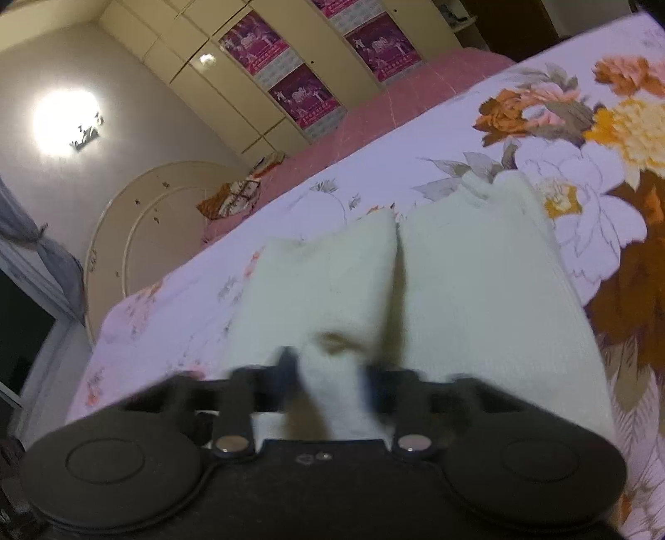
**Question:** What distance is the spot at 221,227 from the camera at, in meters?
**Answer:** 1.743 meters

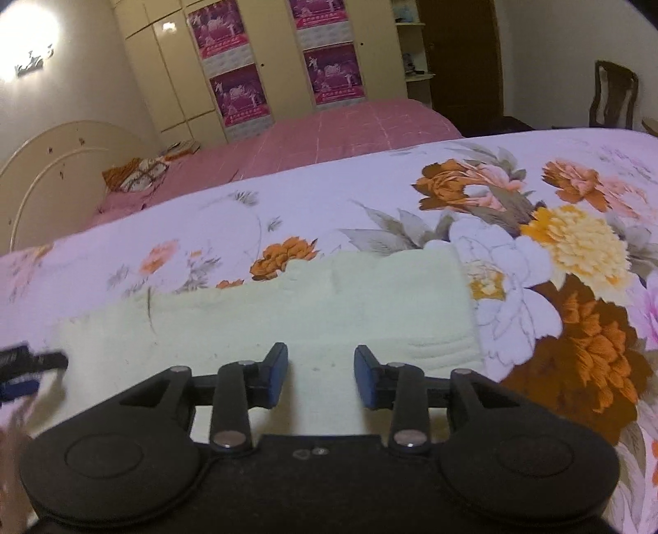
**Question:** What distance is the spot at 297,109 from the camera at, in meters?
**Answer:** 2.109 meters

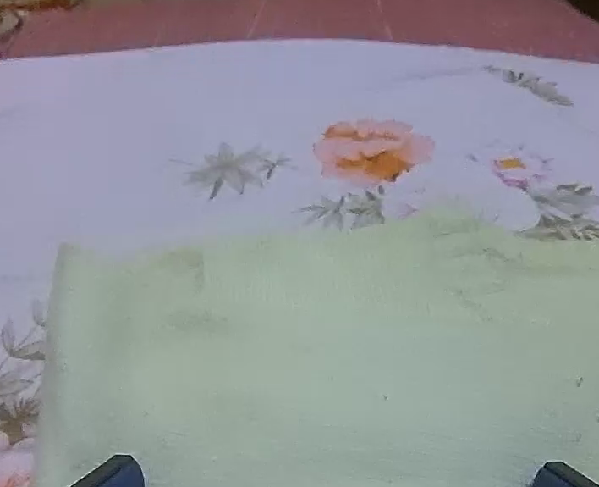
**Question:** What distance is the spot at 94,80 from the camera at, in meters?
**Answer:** 0.362 meters

